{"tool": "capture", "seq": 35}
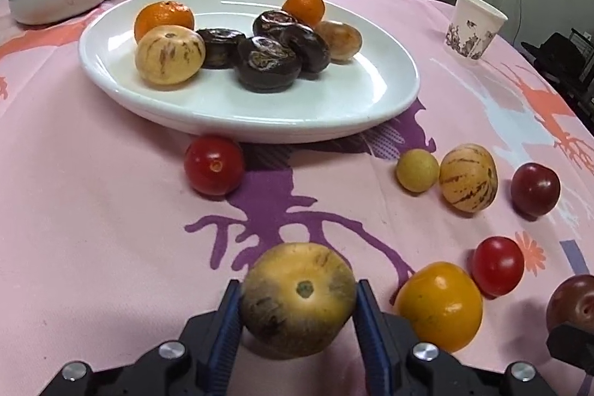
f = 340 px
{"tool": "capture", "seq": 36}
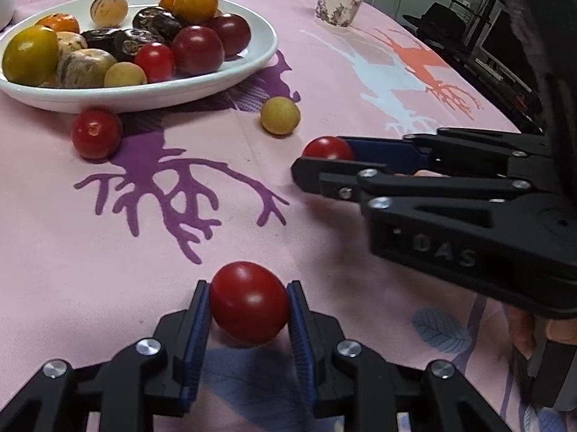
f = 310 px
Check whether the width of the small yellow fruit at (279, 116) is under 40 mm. Yep
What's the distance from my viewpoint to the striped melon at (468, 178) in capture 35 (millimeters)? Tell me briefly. Estimated at 172 mm.
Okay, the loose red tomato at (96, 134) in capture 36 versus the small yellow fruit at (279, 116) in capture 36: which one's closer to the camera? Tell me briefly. The loose red tomato is closer to the camera.
